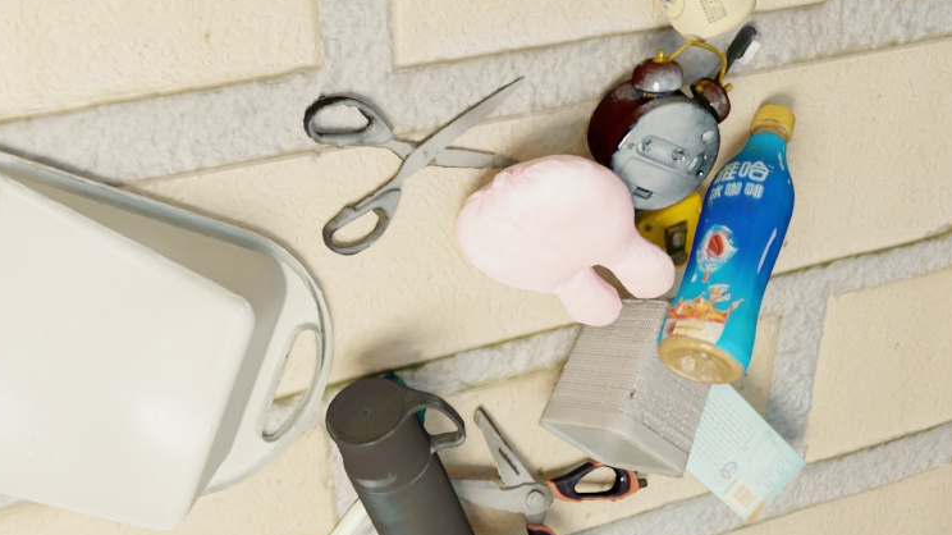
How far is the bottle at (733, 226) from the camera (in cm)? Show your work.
Edge pixels: (776, 103), (695, 381)
Real size ~ 20.9 cm
Apparent size = sqrt((776 - 695)**2 + (381 - 103)**2) = 290 px
Focal length ~ 1170 px
Distance = focal length * real size / apparent size = 1170 * 20.9 / 290 = 84.3 cm
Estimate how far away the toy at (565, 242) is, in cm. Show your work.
Edge pixels: (511, 165), (609, 324)
Real size ~ 13.1 cm
Apparent size = sqrt((609 - 511)**2 + (324 - 165)**2) = 187 px
Distance = focal length * real size / apparent size = 1170 * 13.1 / 187 = 82.0 cm
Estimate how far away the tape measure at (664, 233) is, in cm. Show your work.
Edge pixels: (681, 199), (681, 266)
Real size ~ 5.1 cm
Apparent size = 266 - 199 = 67 px
Distance = focal length * real size / apparent size = 1170 * 5.1 / 67 = 89.1 cm
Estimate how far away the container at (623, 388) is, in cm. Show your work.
Edge pixels: (666, 301), (594, 460)
Real size ~ 13.3 cm
Apparent size = sqrt((666 - 594)**2 + (460 - 301)**2) = 175 px
Distance = focal length * real size / apparent size = 1170 * 13.3 / 175 = 88.9 cm
